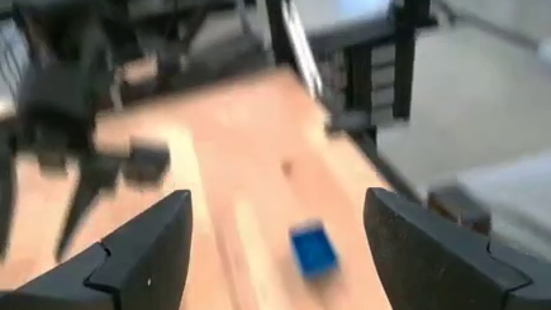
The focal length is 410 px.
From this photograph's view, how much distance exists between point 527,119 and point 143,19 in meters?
1.650

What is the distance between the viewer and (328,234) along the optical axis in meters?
0.394

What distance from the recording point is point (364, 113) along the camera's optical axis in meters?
0.769

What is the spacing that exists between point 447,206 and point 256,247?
169 millimetres

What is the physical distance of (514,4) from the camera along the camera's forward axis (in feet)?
9.327

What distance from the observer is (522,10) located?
2729 millimetres

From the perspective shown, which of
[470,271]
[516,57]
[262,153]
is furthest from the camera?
[516,57]

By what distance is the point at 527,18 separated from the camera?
2632mm

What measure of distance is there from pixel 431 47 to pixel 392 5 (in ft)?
6.399

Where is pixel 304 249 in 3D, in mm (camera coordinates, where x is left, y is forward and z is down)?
(-24, 355, 80)

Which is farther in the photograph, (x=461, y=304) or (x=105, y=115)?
(x=105, y=115)

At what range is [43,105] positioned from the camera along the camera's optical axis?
26.4cm

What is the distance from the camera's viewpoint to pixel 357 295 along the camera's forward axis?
13.40 inches

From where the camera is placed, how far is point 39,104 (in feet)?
0.856

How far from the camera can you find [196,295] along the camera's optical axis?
1.169ft

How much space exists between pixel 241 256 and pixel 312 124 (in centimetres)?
22.4

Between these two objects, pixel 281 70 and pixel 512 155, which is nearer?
pixel 281 70

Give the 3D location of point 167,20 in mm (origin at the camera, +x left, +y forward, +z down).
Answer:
(240, 881, -299)

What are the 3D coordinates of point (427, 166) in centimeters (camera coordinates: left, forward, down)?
(-58.5, 165.6, 4.2)

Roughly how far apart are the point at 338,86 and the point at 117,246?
0.697 metres

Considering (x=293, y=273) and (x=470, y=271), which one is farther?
(x=293, y=273)

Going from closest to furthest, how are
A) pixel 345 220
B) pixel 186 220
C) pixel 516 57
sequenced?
pixel 186 220
pixel 345 220
pixel 516 57

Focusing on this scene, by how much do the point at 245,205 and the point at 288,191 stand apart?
0.049m
